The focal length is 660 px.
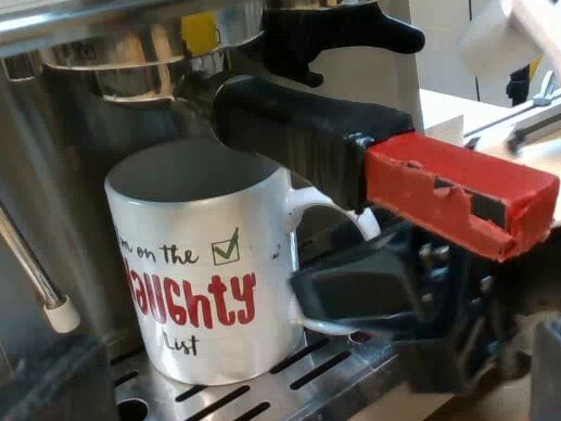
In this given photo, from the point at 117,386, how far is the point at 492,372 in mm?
203

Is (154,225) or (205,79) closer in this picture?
(205,79)

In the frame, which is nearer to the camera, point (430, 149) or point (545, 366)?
point (545, 366)

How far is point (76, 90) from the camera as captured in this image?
0.30 meters

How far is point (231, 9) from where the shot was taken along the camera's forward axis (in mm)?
231

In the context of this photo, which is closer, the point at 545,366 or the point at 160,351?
the point at 545,366

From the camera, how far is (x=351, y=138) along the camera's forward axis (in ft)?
0.58

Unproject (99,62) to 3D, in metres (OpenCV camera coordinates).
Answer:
(-0.058, -0.048, 0.218)

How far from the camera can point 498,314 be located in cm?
26.0

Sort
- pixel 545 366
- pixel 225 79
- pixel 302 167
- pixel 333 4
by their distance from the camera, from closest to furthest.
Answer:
pixel 545 366 < pixel 302 167 < pixel 225 79 < pixel 333 4

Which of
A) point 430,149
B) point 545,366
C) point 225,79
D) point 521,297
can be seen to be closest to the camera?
point 545,366

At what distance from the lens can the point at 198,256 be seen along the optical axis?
0.908 feet

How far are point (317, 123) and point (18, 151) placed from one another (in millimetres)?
165

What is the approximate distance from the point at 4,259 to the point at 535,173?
0.24 metres

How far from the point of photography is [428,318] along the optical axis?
0.24m

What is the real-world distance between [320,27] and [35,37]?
0.566 ft

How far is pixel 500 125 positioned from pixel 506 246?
0.54 meters

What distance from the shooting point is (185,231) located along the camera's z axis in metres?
0.27

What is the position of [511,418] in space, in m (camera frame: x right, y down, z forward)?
(0.119, 0.107, 0.335)

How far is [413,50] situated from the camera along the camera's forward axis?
34.3cm

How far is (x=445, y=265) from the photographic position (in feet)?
0.79

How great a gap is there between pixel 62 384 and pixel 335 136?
105 mm

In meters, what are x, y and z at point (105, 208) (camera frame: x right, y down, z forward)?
(-0.086, -0.001, 0.328)
